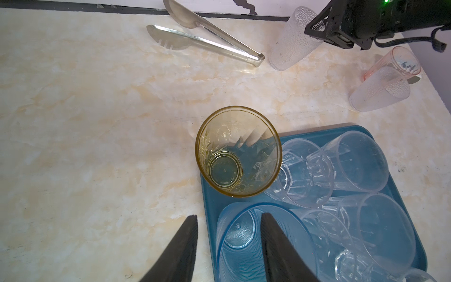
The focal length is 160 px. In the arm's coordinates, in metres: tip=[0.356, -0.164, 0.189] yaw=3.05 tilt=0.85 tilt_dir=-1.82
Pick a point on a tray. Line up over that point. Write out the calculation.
Tray: pixel (321, 135)
Where the gripper would land: (209, 209)
Error right in the picture ≈ 0.230 m
Error up in the picture ≈ 0.130 m
Picture right, in the arm's axes = (cos(yaw), sin(yaw)) = (cos(3.05), sin(3.05)) = (-0.996, 0.091)
Picture up, in the arm's axes = (-sin(yaw), cos(yaw)) = (-0.091, -0.996)
Move = error right × picture right + error up × picture up = 0.230 × (-0.996, 0.091) + 0.130 × (-0.091, -0.996) = (-0.241, -0.109) m
Goal = tip + move = (0.356, -0.164) + (-0.241, -0.109) = (0.115, -0.273) m
Length of the move = √((-0.241)² + (-0.109)²) = 0.265 m
Lined up already (within 0.02 m)? 0.265 ≥ 0.02, so no
